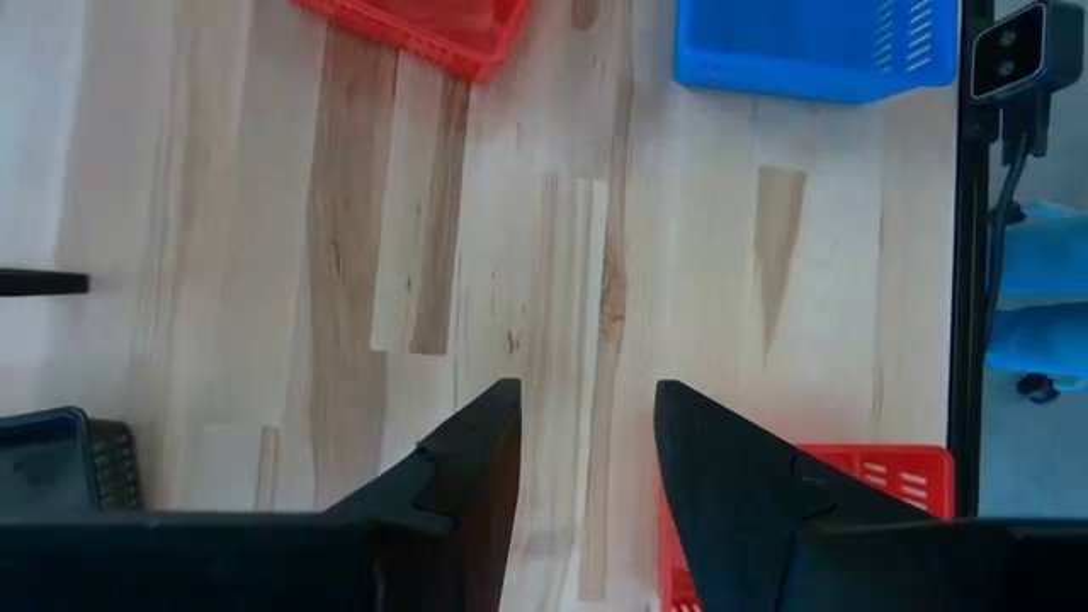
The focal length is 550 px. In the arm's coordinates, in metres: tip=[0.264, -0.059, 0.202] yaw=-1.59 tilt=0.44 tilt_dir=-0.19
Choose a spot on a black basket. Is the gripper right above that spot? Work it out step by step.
Black basket: at (62, 436)
Spot straight below the gripper: (538, 374)
Offset right in the picture ≈ -0.251 m
Offset up in the picture ≈ -0.031 m
Picture right, in the arm's axes = (cos(yaw), sin(yaw)) = (cos(-1.59), sin(-1.59)) = (-0.019, -1.000)
Picture up, in the arm's axes = (-sin(yaw), cos(yaw)) = (1.000, -0.019)
Move = offset right * picture right + offset up * picture up = -0.251 * (-0.019, -1.000) + (-0.031) * (1.000, -0.019) = (-0.026, 0.252) m
New position = tip + move = (0.264, -0.059) + (-0.026, 0.252) = (0.238, 0.193) m
Length of the move = sqrt((-0.026)^2 + 0.252^2) = 0.253 m
Lined up (within 0.02 m)? 0.253 >= 0.02, so no
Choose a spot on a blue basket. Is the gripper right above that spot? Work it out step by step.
Blue basket: at (852, 51)
Spot straight below the gripper: (538, 374)
Offset right in the picture ≈ 0.206 m
Offset up in the picture ≈ 0.208 m
Picture right, in the arm's axes = (cos(yaw), sin(yaw)) = (cos(-1.59), sin(-1.59)) = (-0.019, -1.000)
Picture up, in the arm's axes = (-sin(yaw), cos(yaw)) = (1.000, -0.019)
Move = offset right * picture right + offset up * picture up = 0.206 * (-0.019, -1.000) + 0.208 * (1.000, -0.019) = (0.204, -0.210) m
New position = tip + move = (0.264, -0.059) + (0.204, -0.210) = (0.468, -0.269) m
Length of the move = sqrt(0.204^2 + (-0.210)^2) = 0.293 m
Lined up (within 0.02 m)? 0.293 >= 0.02, so no
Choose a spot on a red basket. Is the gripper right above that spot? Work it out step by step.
Red basket: at (908, 470)
Spot straight below the gripper: (538, 374)
Offset right in the picture ≈ 0.203 m
Offset up in the picture ≈ -0.053 m
Picture right, in the arm's axes = (cos(yaw), sin(yaw)) = (cos(-1.59), sin(-1.59)) = (-0.019, -1.000)
Picture up, in the arm's axes = (-sin(yaw), cos(yaw)) = (1.000, -0.019)
Move = offset right * picture right + offset up * picture up = 0.203 * (-0.019, -1.000) + (-0.053) * (1.000, -0.019) = (-0.057, -0.202) m
New position = tip + move = (0.264, -0.059) + (-0.057, -0.202) = (0.207, -0.261) m
Length of the move = sqrt((-0.057)^2 + (-0.202)^2) = 0.210 m
Lined up (within 0.02 m)? 0.210 >= 0.02, so no
